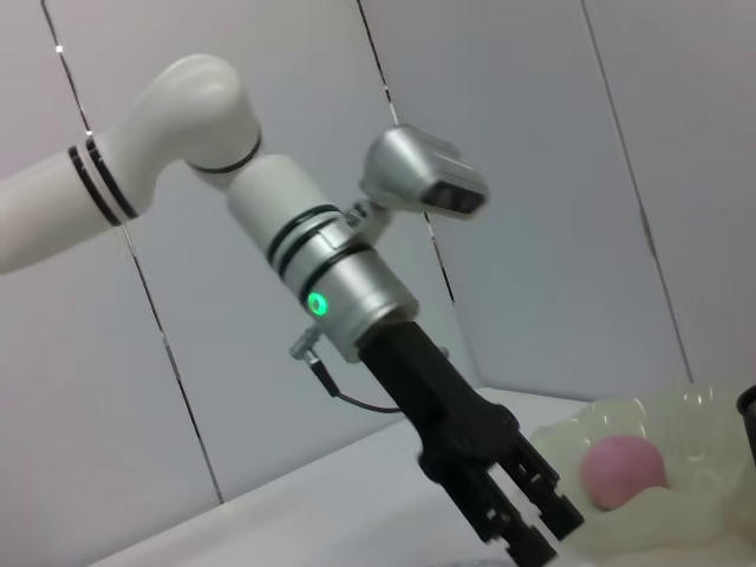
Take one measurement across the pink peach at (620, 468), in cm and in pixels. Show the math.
Actual span ≈ 6.5 cm
Edge pixels: (582, 486), (658, 451)
Span in pixels = √((658 − 582)² + (486 − 451)²) = 84 px
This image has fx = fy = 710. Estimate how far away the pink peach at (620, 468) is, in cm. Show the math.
Depth = focal length × actual span / span in pixels = 710 × 6.5 / 84 = 54.9 cm
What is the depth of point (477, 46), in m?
0.83
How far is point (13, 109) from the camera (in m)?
0.85
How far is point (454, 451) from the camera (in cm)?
42.6
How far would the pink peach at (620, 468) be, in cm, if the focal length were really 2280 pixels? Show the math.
Depth = focal length × actual span / span in pixels = 2280 × 6.5 / 84 = 176.4 cm
